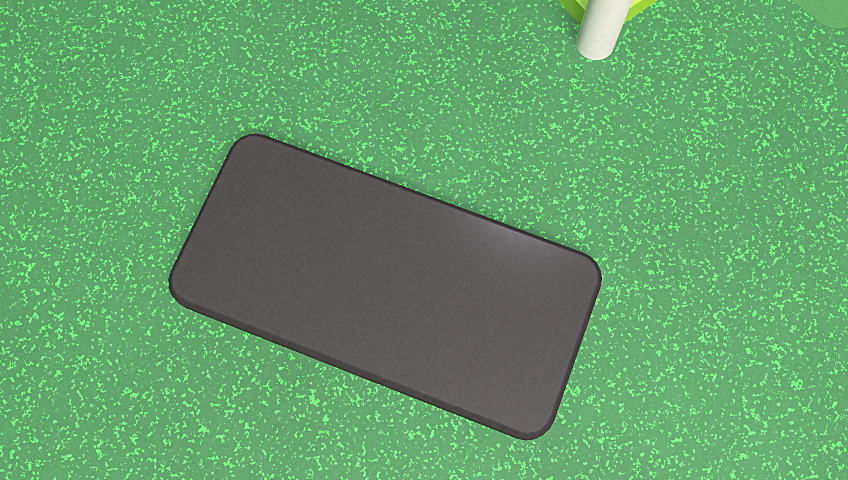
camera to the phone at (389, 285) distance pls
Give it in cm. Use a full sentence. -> Along the camera's viewing axis, the phone at (389, 285) is 33.0 cm out.
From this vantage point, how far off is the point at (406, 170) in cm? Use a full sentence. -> The z-distance from the camera to the point at (406, 170) is 35.2 cm.
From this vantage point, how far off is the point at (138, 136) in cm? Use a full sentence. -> The camera depth at the point at (138, 136) is 35.6 cm.
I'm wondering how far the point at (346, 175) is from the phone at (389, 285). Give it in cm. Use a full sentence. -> The Euclidean distance from the phone at (389, 285) to the point at (346, 175) measures 4.4 cm.
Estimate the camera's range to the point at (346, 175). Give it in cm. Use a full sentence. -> The camera depth at the point at (346, 175) is 34.2 cm.
